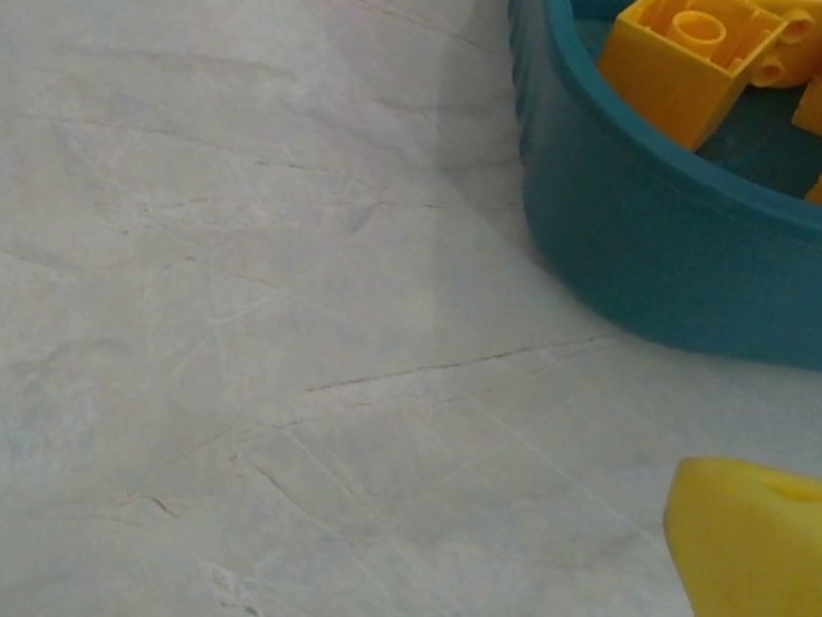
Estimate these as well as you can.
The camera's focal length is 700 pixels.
Operator: i need the depth for the lego located at 685,47
Report lengths in mm. Roughly is fine. Number only.
Robot: 177
Operator: Is the lego located at 685,47 to your left, gripper-wise? Answer yes or no.
Robot: No.
Operator: Am I supposed to move up or down in my camera frame to point at the lego located at 685,47?
Robot: up
